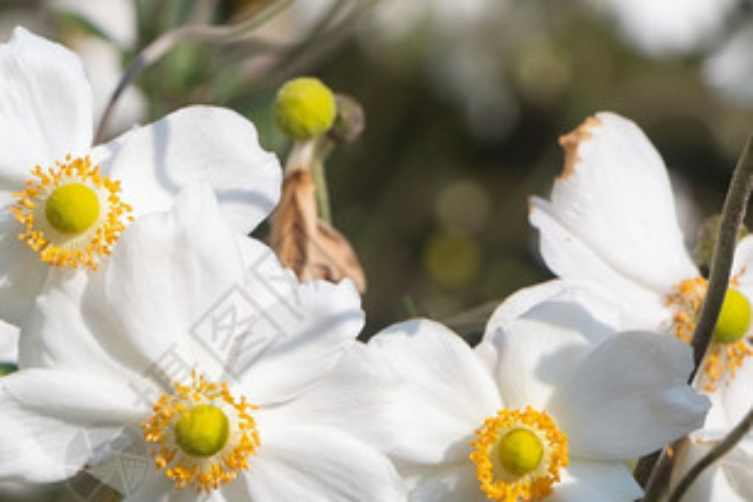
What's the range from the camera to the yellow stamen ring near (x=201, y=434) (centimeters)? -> Depth: 38.3 cm.
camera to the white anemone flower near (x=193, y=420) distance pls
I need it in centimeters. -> I'd estimate 38.4 cm.
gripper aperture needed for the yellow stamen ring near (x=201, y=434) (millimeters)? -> Just about 18 mm.
